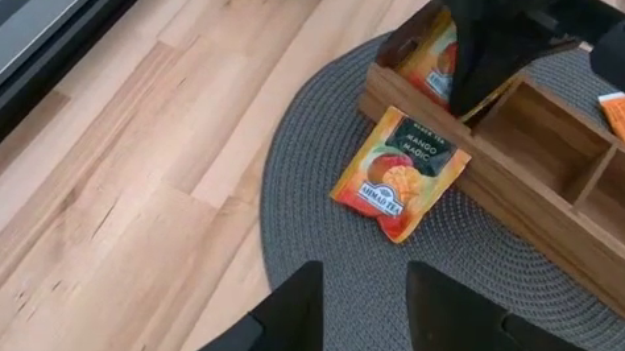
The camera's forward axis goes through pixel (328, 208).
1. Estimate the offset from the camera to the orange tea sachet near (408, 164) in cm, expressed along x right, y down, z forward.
(5.4, -3.0, 28.7)
